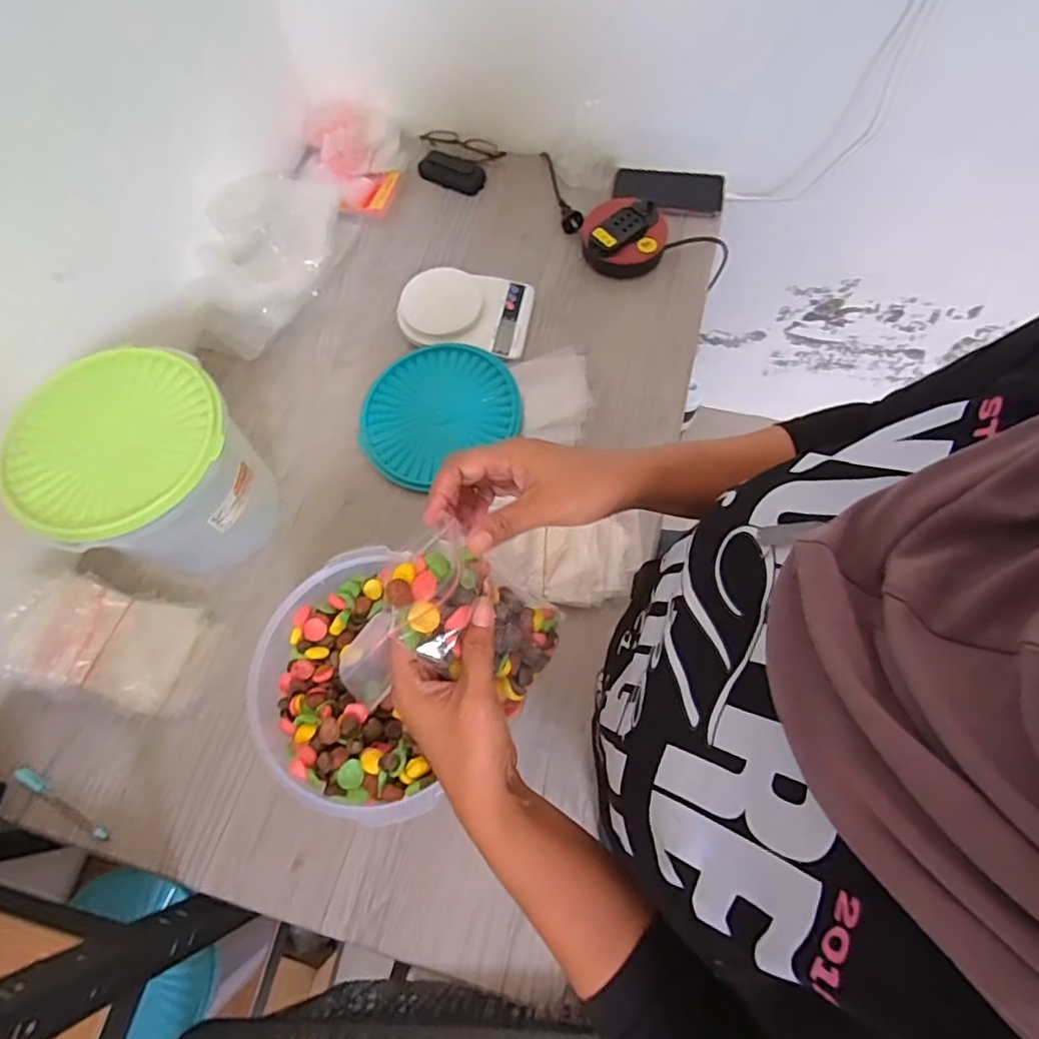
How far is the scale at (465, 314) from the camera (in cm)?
81.3
